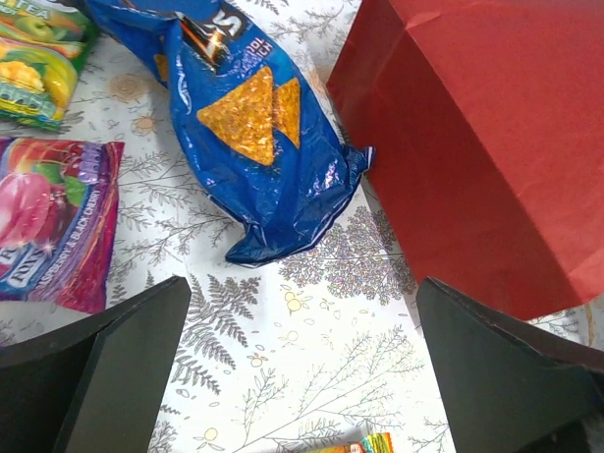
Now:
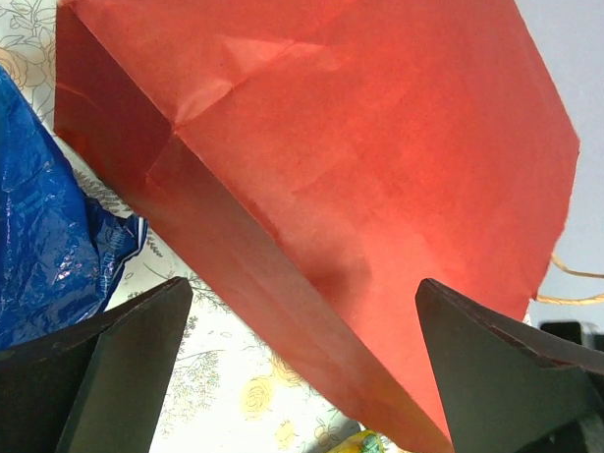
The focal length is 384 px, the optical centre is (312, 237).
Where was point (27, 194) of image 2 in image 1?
[311, 134]
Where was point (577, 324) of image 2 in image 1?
out of view
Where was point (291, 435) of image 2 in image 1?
hidden
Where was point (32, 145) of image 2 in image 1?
[314, 109]
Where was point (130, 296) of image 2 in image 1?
[358, 208]
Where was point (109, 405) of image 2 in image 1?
on the gripper
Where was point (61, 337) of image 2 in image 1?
on the gripper
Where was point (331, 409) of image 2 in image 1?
hidden
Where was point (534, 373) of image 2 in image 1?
on the gripper
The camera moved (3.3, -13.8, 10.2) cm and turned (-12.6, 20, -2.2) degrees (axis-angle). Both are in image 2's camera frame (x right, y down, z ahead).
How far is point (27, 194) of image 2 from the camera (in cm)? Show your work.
In image 1: (311, 134)
Lens distortion: small
With the camera's turn undone = (311, 134) rotated by (12.6, -20, 2.2) degrees = (170, 22)
Parallax in y = 22 - 194 = -172 px
Pixels from centre = 22 - 237 = -215 px
Depth = (focal length * move down - pixels from centre * move ahead) / parallax = (384 * (-13.8) - (-215) * 10.2) / (-172) = (-5299.2 - (-2193)) / (-172) = -3106.2 / (-172) = 18.1 cm
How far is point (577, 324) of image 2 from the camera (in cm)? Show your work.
In image 1: out of view, so can't triangulate
Depth: about 32.1 cm
